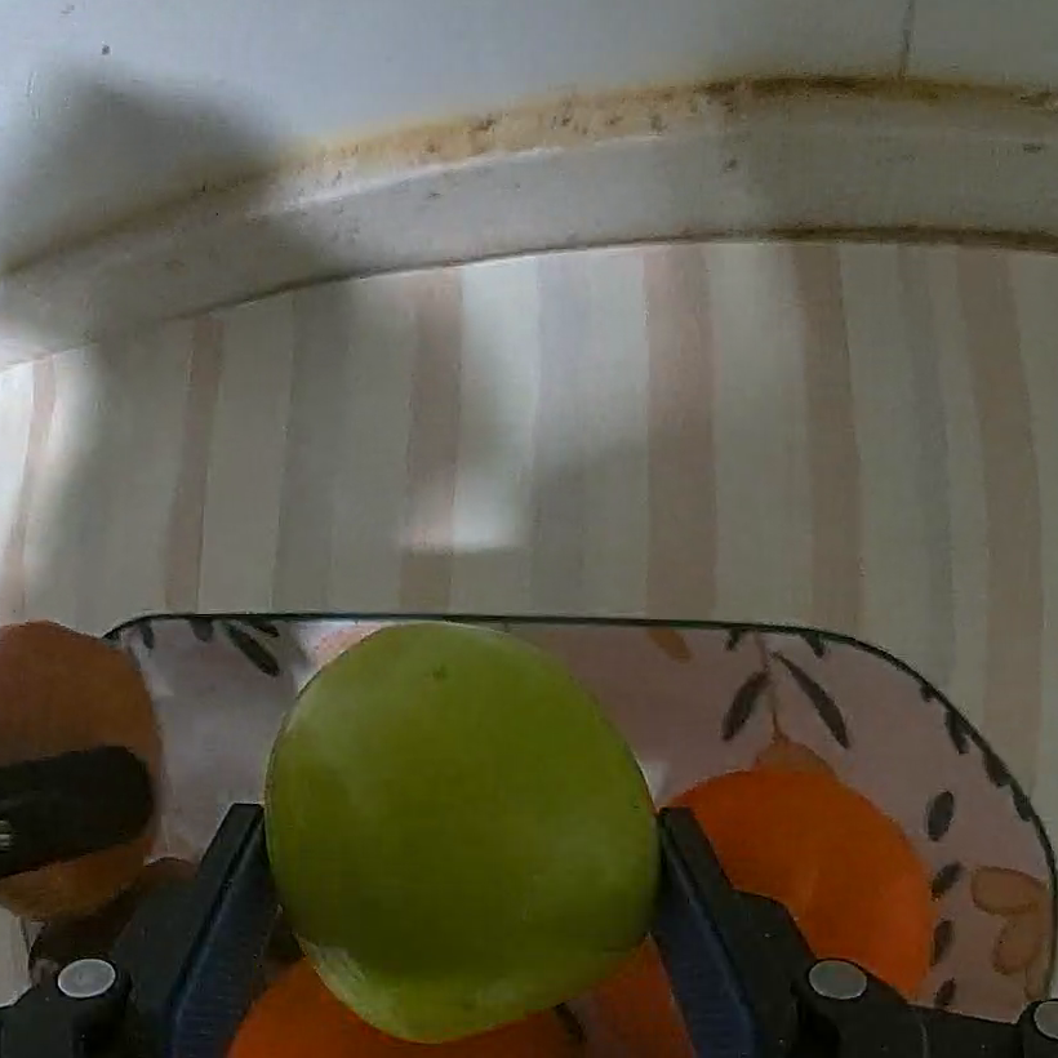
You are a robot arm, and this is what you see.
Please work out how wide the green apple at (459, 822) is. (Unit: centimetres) Maybe 5 cm.
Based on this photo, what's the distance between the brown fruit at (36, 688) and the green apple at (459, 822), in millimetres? Looks like 105 mm.
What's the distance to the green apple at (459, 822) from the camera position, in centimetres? I'd estimate 9 cm.
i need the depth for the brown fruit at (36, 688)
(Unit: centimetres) It's 15 cm away.
